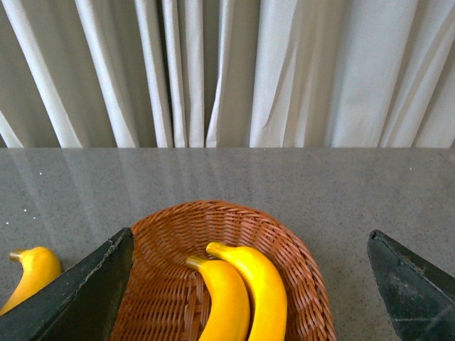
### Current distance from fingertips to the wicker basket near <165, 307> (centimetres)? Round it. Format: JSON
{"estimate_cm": 26}

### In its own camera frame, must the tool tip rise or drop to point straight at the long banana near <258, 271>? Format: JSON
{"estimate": "down"}

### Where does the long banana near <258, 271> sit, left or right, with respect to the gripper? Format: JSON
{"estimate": "right"}

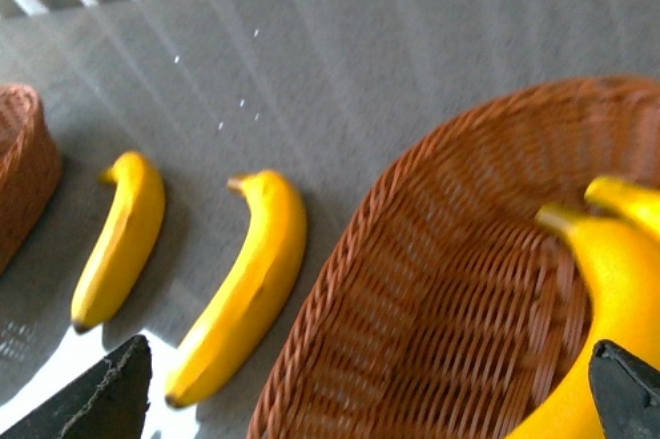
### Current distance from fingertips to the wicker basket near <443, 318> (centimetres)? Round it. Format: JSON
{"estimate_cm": 22}

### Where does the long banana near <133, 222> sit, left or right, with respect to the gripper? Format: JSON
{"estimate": "left"}

